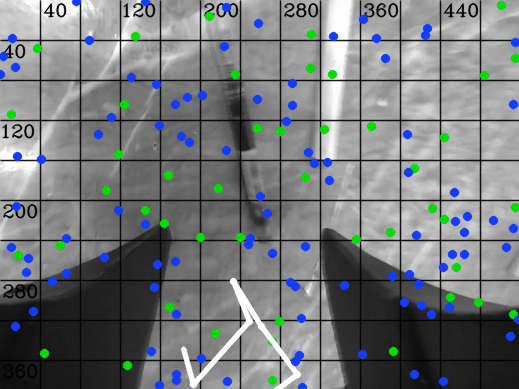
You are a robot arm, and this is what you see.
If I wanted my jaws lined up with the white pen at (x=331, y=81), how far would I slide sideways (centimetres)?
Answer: Looks like 4.4 cm right.
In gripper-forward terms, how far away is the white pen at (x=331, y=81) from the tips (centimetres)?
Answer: 7.7 cm ahead.
